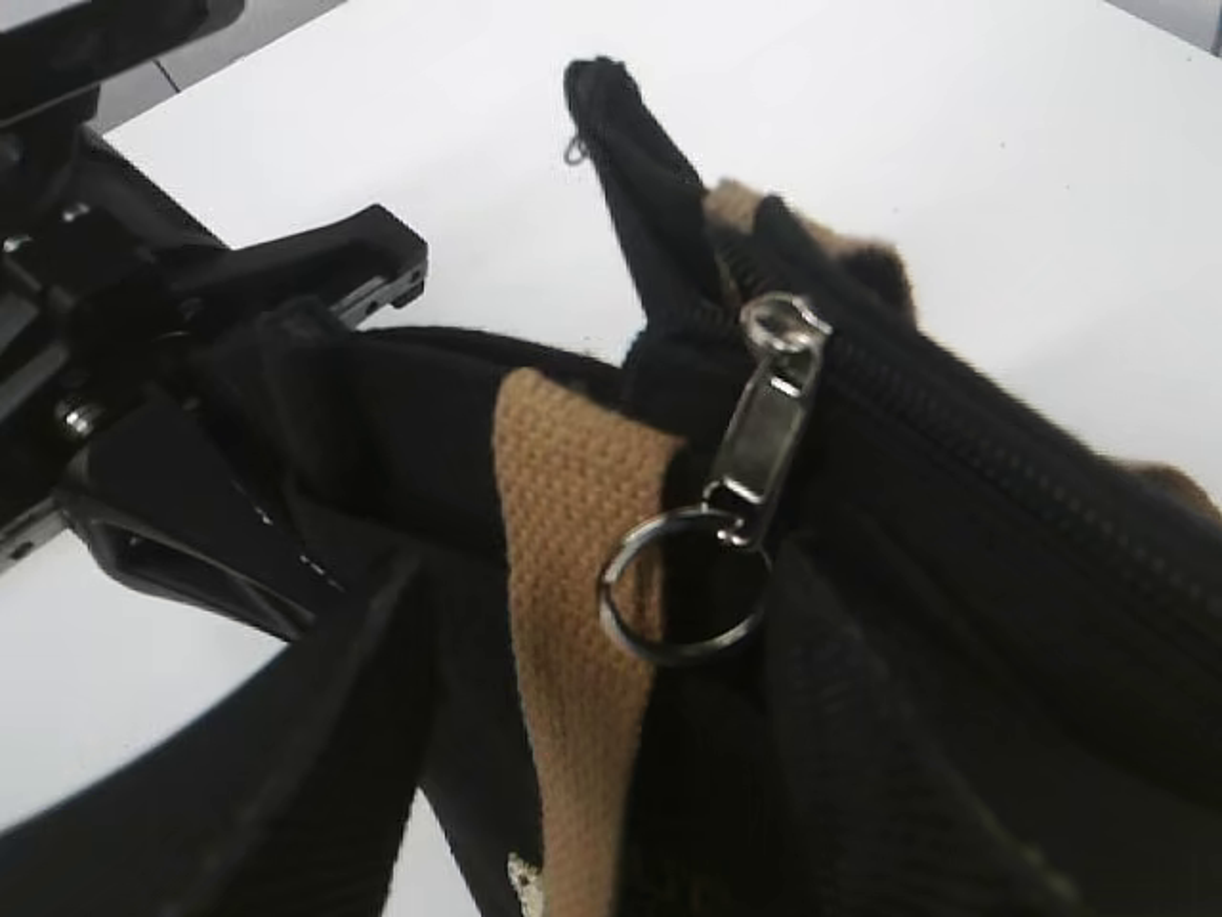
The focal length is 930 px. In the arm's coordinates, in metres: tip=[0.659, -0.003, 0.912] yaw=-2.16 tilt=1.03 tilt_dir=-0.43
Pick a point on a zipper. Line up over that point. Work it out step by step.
Zipper: pixel (755, 440)
Where the gripper would land: (606, 620)
Offset right in the picture: about 0.024 m
Offset up in the picture: about 0.010 m
Picture right, in the arm's axes = (cos(yaw), sin(yaw)) = (cos(-2.16), sin(-2.16)) = (-0.556, -0.831)
Picture up, in the arm's axes = (-sin(yaw), cos(yaw)) = (0.831, -0.556)
Move = offset right * picture right + offset up * picture up = 0.024 * (-0.556, -0.831) + 0.010 * (0.831, -0.556) = (-0.005, -0.026) m
Target = tip + move = (0.659, -0.003) + (-0.005, -0.026) = (0.654, -0.029) m
Distance to move = sqrt((-0.005)^2 + (-0.026)^2) = 0.026 m
Lined up already (within 0.02 m)? 0.026 >= 0.02, so no
